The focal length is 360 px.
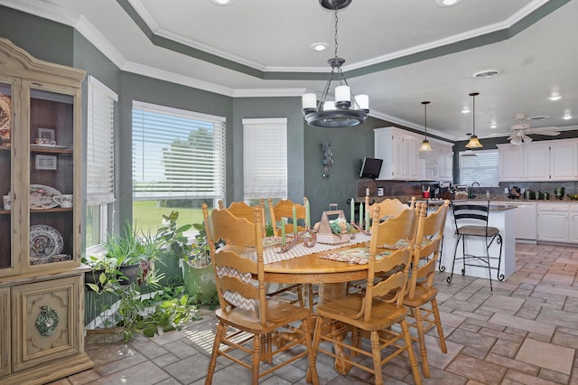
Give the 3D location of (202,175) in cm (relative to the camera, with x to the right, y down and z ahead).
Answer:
(-109, -21, 451)

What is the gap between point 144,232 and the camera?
3.92 meters

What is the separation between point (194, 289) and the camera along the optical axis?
11.6 ft

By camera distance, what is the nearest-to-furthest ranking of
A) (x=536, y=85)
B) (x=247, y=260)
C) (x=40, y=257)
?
1. (x=247, y=260)
2. (x=40, y=257)
3. (x=536, y=85)

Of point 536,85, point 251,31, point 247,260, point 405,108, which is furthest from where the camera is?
point 405,108

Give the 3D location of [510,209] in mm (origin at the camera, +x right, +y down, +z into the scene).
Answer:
(2899, 218, 4664)

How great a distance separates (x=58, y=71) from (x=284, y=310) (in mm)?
2070

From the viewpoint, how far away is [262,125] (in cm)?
482

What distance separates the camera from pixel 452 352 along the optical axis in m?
2.53

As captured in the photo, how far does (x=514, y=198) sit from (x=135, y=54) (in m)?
8.24

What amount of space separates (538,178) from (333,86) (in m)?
5.94

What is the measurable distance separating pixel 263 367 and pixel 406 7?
2.89m

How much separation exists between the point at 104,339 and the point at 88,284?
0.49 meters

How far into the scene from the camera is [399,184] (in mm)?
7516

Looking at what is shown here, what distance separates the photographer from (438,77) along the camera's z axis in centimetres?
429

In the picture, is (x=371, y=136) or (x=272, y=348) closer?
(x=272, y=348)

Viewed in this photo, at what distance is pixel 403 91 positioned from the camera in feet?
16.2

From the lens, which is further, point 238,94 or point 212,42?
point 238,94

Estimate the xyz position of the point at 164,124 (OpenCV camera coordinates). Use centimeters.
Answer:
(-143, -79, 412)

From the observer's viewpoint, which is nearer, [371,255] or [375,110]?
[371,255]

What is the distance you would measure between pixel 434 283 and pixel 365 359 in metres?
2.30

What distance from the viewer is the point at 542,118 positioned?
268 inches

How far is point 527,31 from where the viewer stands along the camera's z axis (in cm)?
303
